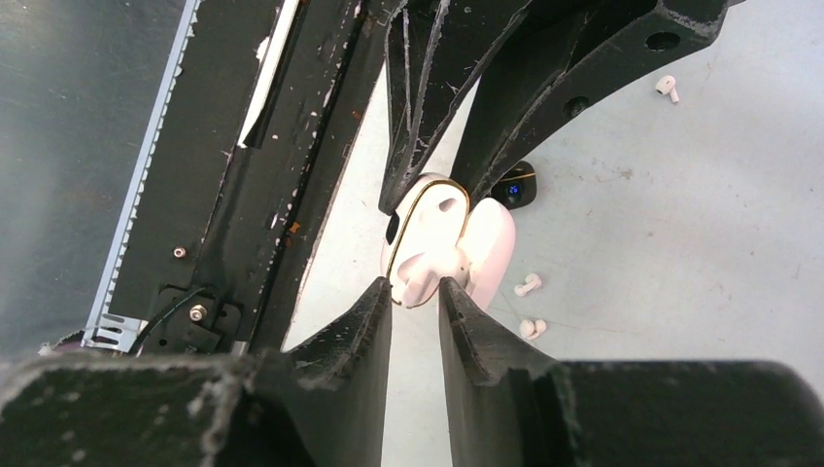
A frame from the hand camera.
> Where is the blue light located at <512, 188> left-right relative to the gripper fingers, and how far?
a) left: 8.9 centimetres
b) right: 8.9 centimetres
b) right: 8.9 centimetres
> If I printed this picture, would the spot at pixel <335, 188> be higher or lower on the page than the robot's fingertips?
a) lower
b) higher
b) higher
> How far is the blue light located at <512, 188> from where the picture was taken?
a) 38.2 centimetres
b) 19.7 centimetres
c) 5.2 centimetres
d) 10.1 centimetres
a) 38.2 centimetres
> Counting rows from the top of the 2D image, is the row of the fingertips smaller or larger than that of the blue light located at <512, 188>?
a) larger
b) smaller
a) larger
